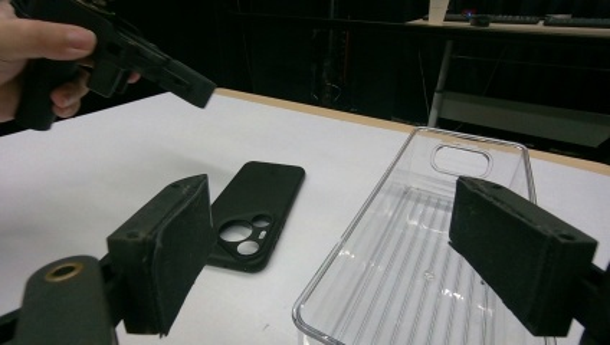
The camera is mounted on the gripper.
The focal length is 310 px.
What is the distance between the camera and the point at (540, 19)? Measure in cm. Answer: The depth of the point at (540, 19) is 121.6 cm.
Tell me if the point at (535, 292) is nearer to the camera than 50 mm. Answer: Nope
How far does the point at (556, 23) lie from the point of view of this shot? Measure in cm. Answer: The distance from the camera to the point at (556, 23) is 113.8 cm.
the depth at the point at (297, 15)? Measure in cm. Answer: The distance between the lens and the point at (297, 15) is 160.8 cm.
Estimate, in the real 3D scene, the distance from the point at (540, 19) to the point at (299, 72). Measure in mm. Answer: The 3D distance between the point at (540, 19) and the point at (299, 72) comes to 1073 mm.
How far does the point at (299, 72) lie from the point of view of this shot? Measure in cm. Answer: Along the camera's viewing axis, the point at (299, 72) is 171.3 cm out.
